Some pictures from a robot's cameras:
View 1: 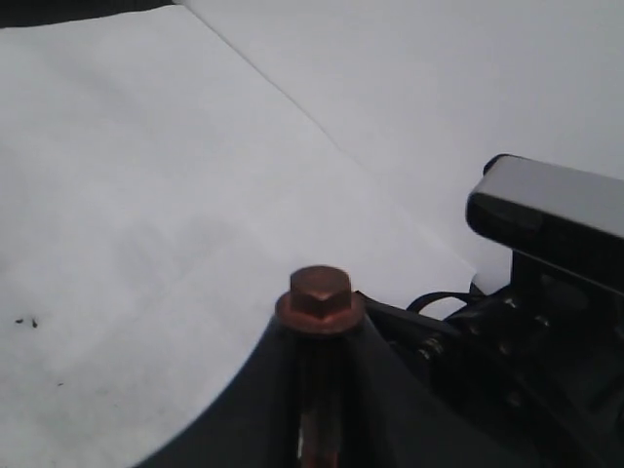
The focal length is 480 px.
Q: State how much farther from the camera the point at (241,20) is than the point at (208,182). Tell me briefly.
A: It's 4.2 inches deeper.
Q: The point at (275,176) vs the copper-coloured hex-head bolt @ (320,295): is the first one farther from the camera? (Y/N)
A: Y.
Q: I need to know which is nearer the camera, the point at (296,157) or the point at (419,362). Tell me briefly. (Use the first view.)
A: The point at (419,362), I think.
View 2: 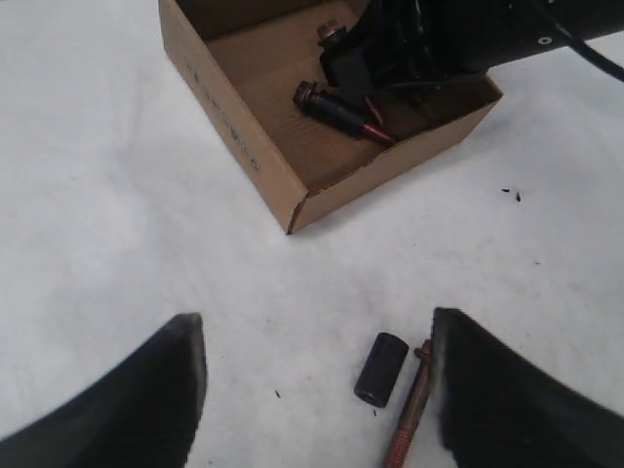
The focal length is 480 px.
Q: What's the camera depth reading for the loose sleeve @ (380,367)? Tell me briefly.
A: 9.8 inches from the camera.
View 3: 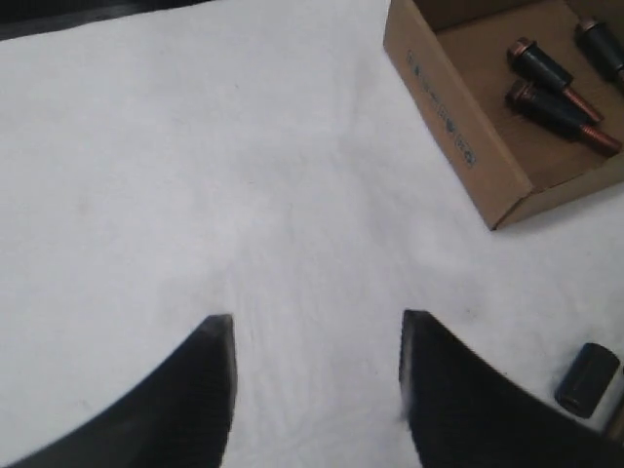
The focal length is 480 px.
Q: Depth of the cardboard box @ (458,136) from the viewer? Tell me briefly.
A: It's 11.1 inches away.
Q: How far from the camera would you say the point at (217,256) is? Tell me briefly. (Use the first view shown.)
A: Roughly 17.7 inches.
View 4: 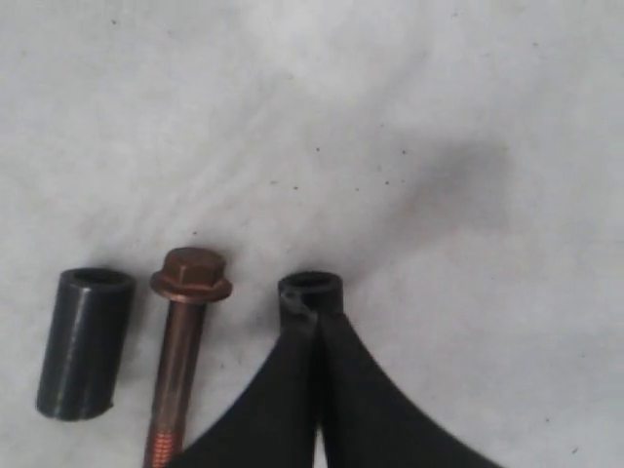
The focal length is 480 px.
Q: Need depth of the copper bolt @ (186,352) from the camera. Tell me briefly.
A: Maybe 5.1 inches.
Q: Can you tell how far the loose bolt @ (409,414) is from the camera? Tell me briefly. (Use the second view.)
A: Maybe 9.7 inches.
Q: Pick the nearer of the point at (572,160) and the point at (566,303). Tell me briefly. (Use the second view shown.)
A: The point at (566,303) is closest.
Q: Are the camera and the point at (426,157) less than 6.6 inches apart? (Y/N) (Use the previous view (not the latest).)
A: N.
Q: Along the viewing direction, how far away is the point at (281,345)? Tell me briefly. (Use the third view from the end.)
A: I'd say 10.3 inches.
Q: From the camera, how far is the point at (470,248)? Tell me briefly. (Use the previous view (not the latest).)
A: 11.3 inches from the camera.
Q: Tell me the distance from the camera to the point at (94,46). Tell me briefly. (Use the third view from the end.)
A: 12.6 inches, roughly.
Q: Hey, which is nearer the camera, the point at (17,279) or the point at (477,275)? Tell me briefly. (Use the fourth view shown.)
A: The nearer one is the point at (17,279).
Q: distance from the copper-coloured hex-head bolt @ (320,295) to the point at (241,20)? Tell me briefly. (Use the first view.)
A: ~22.2 inches
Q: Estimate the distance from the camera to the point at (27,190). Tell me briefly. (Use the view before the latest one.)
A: Estimated at 11.6 inches.
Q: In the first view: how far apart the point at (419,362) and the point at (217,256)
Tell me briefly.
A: Approximately 11.8 inches.
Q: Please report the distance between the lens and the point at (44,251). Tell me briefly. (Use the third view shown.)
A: Close to 11.0 inches.
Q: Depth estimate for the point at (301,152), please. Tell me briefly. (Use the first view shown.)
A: I'd say 23.0 inches.
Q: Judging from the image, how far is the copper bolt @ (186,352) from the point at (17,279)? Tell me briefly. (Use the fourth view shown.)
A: About 2.0 inches.
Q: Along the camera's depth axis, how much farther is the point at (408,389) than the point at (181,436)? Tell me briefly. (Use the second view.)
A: Something like 6.4 inches.
